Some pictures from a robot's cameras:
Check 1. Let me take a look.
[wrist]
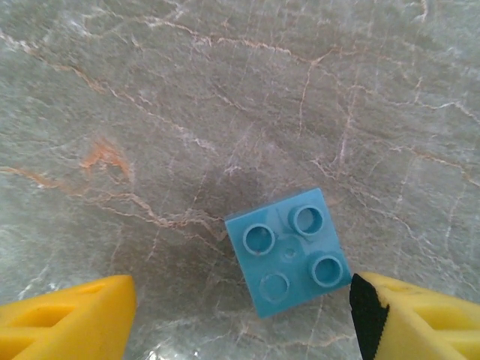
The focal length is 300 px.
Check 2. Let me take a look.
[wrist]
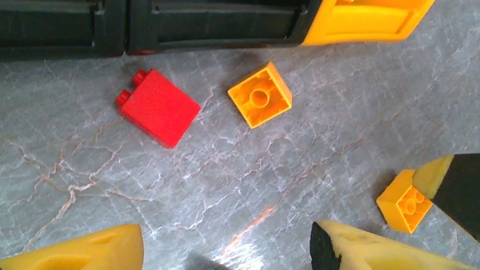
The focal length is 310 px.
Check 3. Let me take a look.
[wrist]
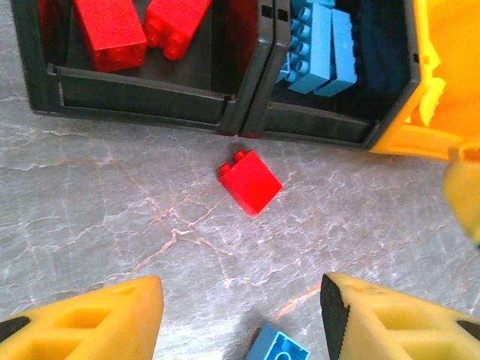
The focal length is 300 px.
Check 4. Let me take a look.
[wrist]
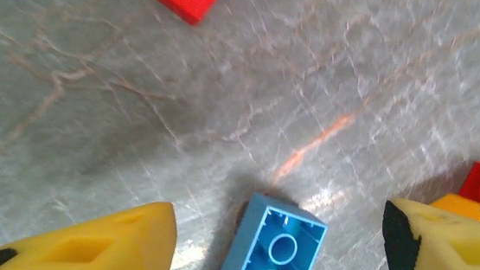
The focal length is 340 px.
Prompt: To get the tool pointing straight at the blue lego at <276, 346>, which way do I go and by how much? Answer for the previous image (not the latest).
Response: 0.026 metres to the right; 0.125 metres down

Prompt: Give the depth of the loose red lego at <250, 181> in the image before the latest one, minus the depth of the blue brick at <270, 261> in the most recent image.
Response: 0.069 metres

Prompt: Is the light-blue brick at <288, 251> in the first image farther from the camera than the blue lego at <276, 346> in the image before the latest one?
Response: no

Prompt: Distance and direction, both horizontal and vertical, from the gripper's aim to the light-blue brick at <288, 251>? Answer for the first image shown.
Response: 0.015 metres to the right; 0.013 metres up

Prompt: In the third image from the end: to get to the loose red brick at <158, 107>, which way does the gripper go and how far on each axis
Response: 0.039 metres to the left; 0.000 metres up; 0.099 metres forward

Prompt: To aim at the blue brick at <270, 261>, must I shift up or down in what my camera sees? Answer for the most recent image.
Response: down

